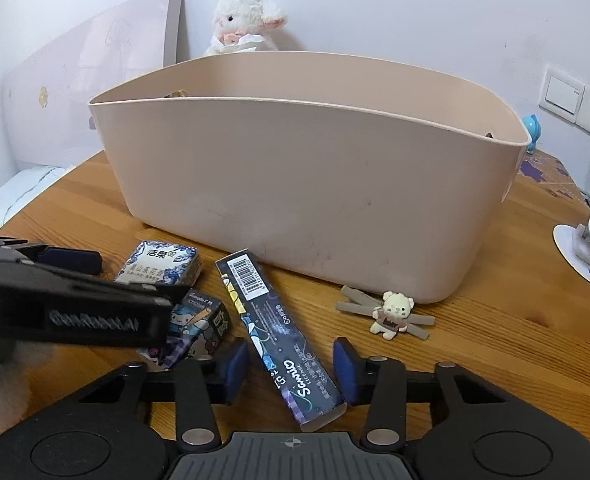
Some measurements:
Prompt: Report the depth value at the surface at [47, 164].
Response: It's roughly 103.3 cm from the lens.

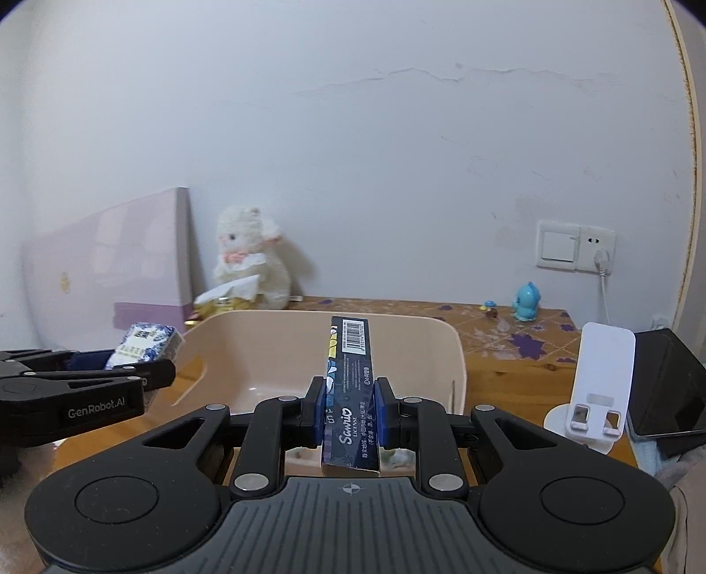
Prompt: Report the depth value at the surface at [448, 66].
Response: It's roughly 43.6 cm from the lens.

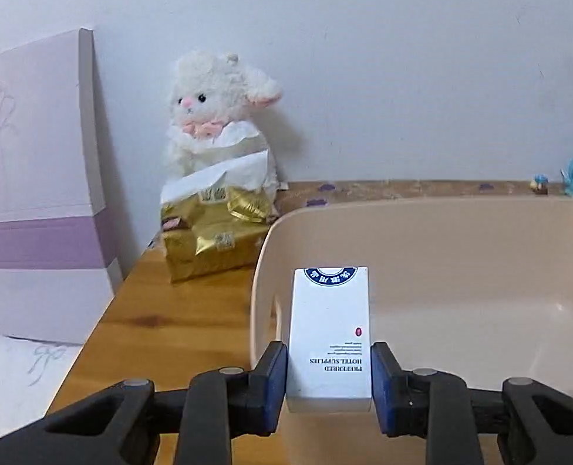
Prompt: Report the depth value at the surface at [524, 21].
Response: It's roughly 49.9 cm from the lens.

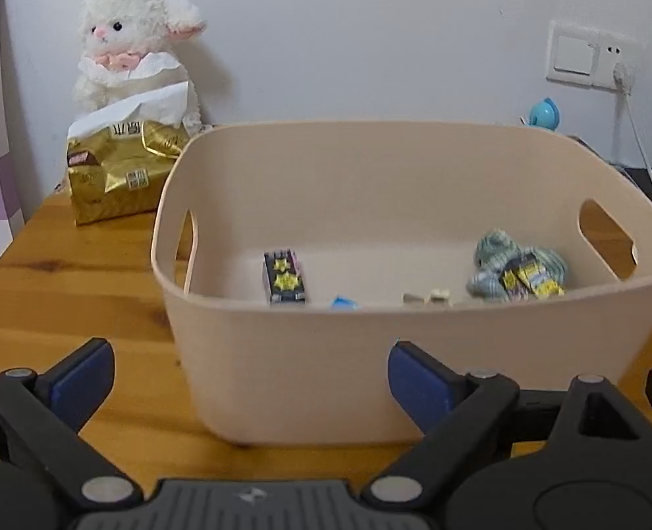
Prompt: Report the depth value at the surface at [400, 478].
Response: It's roughly 6.7 cm from the lens.

